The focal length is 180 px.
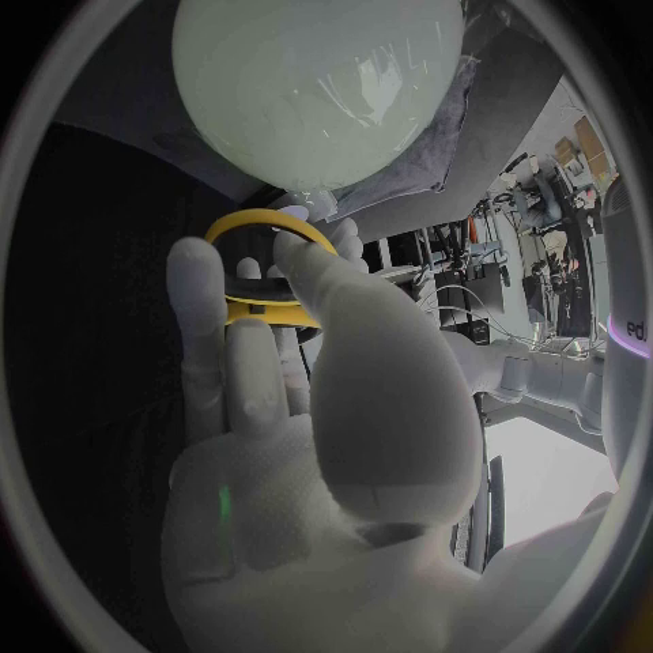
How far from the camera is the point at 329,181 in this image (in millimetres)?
90

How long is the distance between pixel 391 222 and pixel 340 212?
19.2 centimetres

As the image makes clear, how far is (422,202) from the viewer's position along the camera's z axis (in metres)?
0.405

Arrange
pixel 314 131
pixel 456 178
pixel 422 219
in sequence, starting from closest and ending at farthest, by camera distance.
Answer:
pixel 314 131
pixel 456 178
pixel 422 219

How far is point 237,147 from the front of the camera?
67 millimetres

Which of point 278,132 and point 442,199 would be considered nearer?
point 278,132

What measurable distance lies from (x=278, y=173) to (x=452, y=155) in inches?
14.48

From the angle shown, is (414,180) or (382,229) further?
(382,229)

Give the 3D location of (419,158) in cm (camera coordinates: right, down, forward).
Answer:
(18.3, -24.9, 25.6)

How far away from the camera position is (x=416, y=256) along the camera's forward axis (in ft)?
5.039

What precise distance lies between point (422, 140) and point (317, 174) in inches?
11.19

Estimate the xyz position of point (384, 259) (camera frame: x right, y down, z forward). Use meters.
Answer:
(0.531, -0.449, 1.452)

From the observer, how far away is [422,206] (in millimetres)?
422

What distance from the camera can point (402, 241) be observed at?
1.683 m

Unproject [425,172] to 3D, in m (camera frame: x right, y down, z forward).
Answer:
(0.213, -0.252, 0.289)

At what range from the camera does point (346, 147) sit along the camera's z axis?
0.067 metres

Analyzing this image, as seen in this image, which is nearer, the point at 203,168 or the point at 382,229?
the point at 203,168

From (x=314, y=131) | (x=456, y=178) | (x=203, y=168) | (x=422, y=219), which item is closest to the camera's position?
(x=314, y=131)

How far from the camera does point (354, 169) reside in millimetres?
82

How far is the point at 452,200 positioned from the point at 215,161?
0.560m

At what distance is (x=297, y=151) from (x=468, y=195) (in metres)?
0.555

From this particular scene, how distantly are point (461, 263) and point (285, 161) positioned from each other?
825 millimetres

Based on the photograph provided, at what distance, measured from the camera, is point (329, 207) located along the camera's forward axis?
36.1cm
